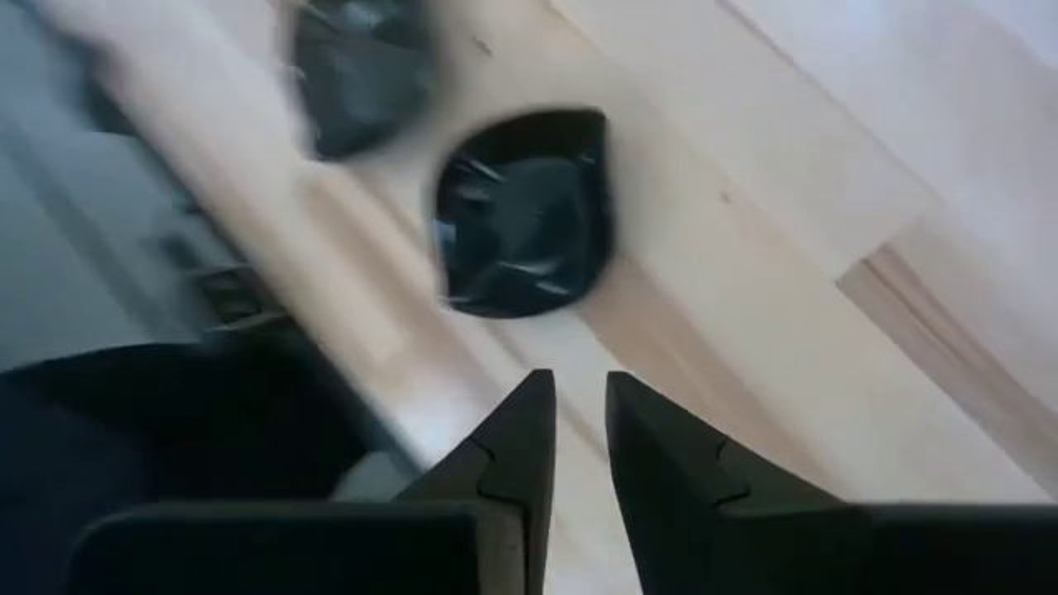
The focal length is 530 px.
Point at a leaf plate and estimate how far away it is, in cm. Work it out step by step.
Pixel: (521, 210)
Opposite edges: (516, 118), (530, 316)
Size in pixels = sqrt((530 - 516)^2 + (316 - 118)^2) = 198 px
Physical size: about 9.2 cm
Depth = focal length * physical size / size in pixels = 530 * 9.2 / 198 = 24.6 cm
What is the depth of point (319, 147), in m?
0.287
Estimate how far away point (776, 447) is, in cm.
23.6
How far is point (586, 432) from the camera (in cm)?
28.4
